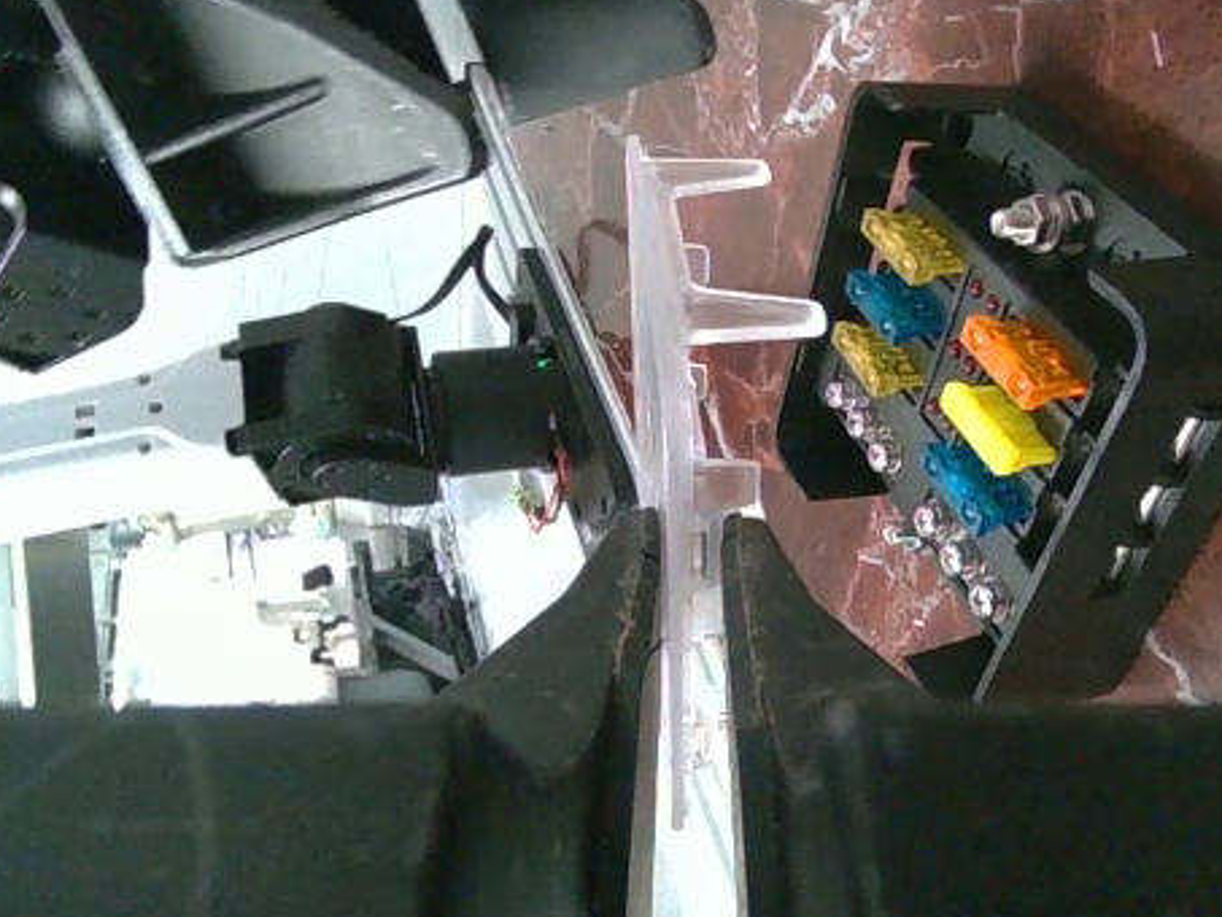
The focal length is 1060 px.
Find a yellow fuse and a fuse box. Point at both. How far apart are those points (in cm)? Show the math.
Yellow fuse: at (988, 422), depth ≈ 16.5 cm
Fuse box: at (1061, 368), depth ≈ 15.7 cm
Offset across the image ≈ 1.2 cm
Depth offset = 16.5 - 15.7 = 0.8 cm
Total distance = sqrt(offset across the image^2 + depth offset^2) = sqrt(1.2^2 + 0.8^2) = 1.4 cm
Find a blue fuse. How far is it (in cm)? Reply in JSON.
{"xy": [905, 314], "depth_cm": 18.9}
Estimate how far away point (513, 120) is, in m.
0.271
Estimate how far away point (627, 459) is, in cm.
45.7
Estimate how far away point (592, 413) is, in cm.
48.0
